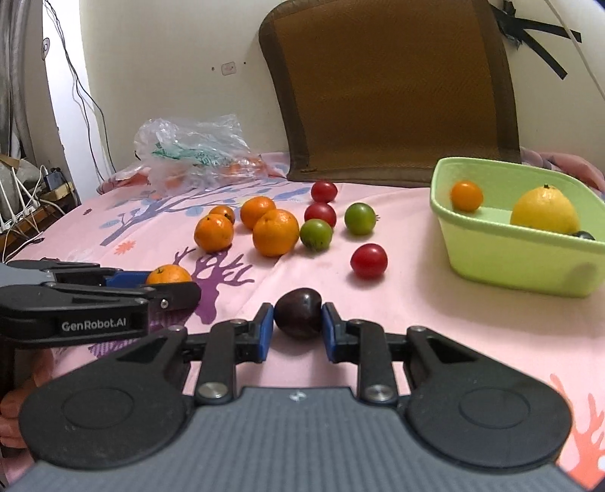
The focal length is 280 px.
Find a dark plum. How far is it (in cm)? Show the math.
Pixel: (298, 318)
Opposite edges: (297, 338), (298, 288)
Apparent size = √((298 − 297)² + (338 − 288)²) = 50 px
Physical size ≈ 2.6 cm
Distance = focal length × physical size ÷ apparent size = 280 × 2.6 ÷ 50 = 14.6 cm
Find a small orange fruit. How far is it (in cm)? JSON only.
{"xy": [467, 196], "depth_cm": 24.4}
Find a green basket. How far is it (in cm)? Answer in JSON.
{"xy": [503, 260], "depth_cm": 14.2}
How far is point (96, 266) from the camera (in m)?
0.184
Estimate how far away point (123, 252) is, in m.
0.303
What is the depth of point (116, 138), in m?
0.699
